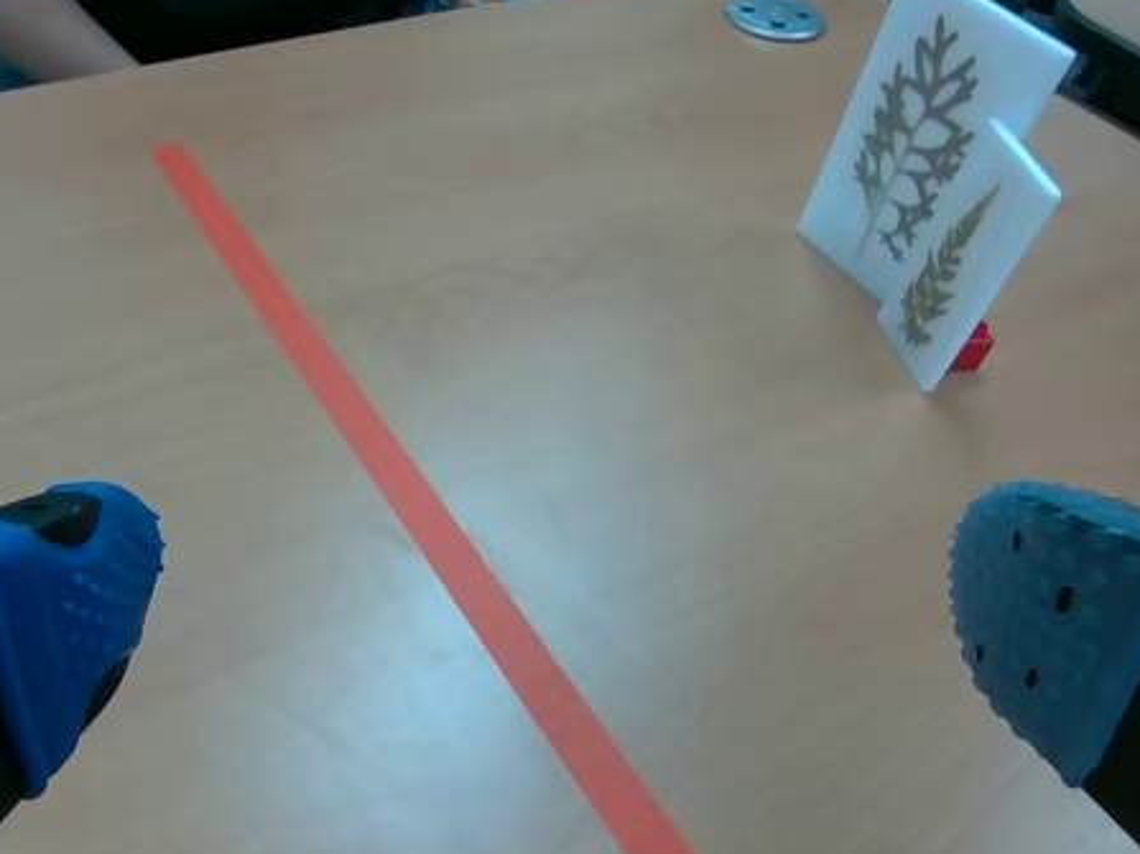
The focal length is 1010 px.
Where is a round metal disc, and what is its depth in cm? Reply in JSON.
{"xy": [779, 16], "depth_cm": 71.8}
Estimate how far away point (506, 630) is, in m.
0.37
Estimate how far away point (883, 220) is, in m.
0.50
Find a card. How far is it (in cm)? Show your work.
Location: (955, 65)
Endpoints: (837, 264), (995, 5)
Apparent size = √((995 - 837)² + (264 - 5)²) = 303 px
Real size ≈ 14.3 cm
Depth = focal length · real size / apparent size = 1010 · 14.3 / 303 = 47.7 cm
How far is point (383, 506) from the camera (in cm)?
40.4
